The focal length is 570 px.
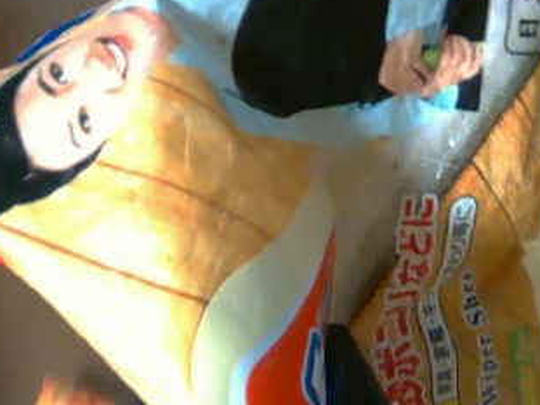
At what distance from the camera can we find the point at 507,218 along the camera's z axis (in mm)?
110

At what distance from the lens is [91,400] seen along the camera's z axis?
32.0 cm

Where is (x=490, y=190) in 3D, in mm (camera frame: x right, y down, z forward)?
(43, -2, 109)

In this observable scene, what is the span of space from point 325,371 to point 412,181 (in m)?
0.04

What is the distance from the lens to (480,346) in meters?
0.11

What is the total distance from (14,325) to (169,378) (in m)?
0.34

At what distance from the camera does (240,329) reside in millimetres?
68

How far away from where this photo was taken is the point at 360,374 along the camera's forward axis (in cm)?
7.8

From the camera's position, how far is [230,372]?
66 mm

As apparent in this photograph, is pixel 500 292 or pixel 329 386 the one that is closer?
pixel 329 386

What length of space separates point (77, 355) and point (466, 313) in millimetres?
282

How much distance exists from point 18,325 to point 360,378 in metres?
0.34

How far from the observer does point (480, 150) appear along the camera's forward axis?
108 mm

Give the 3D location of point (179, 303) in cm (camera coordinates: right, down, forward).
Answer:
(-1.0, 1.2, 6.6)

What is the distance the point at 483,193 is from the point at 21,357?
1.063ft

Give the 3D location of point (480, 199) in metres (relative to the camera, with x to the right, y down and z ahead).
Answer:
(0.041, -0.001, 0.109)

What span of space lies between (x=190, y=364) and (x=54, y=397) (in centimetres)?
29.9

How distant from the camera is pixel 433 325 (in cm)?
11.0

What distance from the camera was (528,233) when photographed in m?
0.11
